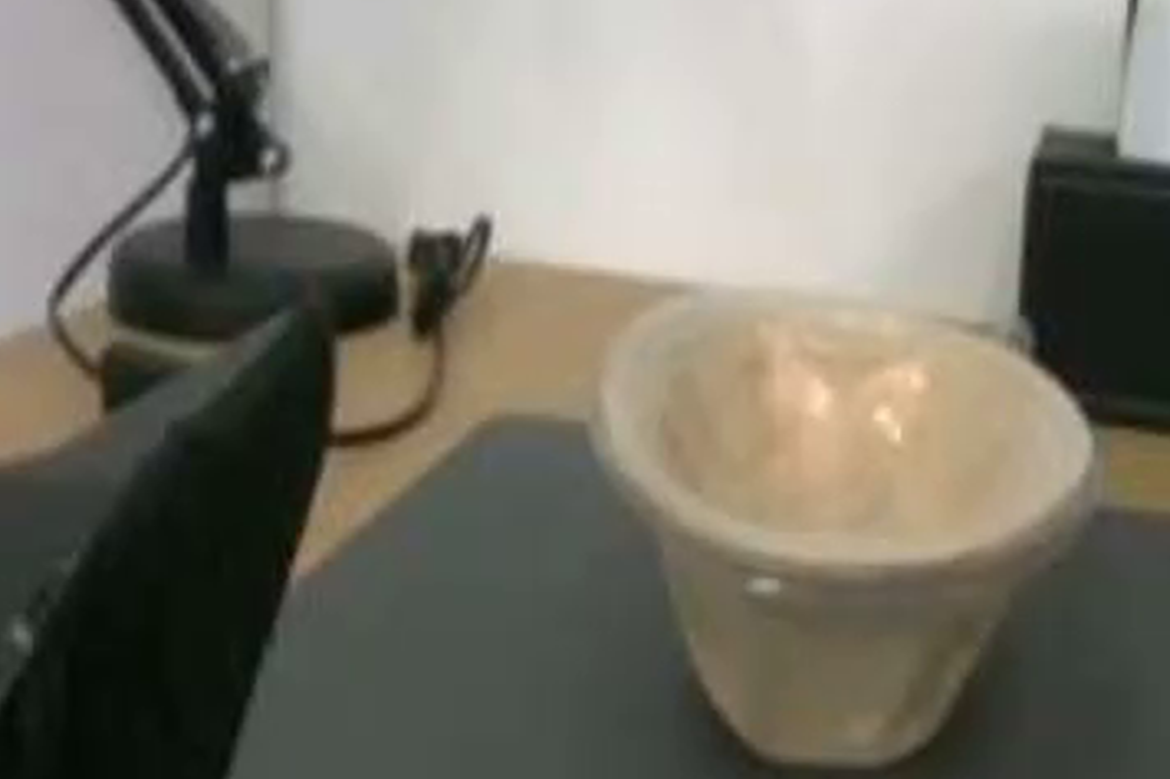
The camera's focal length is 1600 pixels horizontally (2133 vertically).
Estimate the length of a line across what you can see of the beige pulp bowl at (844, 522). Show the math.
Real span ≈ 14.1 cm
Opposite edges: (609, 359), (994, 627)
Span in the image = sqrt((994 - 609)^2 + (627 - 359)^2) = 469 px
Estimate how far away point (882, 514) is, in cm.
55.1
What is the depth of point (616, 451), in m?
0.452
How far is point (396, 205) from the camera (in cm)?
99.9
